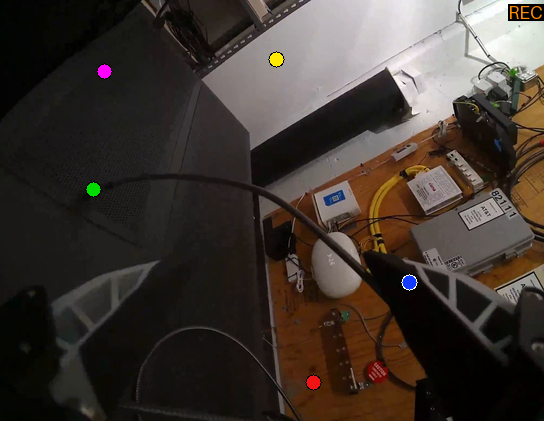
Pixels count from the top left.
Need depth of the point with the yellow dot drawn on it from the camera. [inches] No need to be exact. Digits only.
57

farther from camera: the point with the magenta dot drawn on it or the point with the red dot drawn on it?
point with the red dot drawn on it

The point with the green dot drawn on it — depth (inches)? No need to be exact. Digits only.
8

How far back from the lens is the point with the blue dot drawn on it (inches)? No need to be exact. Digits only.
3

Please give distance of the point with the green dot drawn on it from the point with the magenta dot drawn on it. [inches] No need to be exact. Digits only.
6

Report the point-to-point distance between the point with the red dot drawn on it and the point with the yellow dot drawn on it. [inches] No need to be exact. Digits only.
65

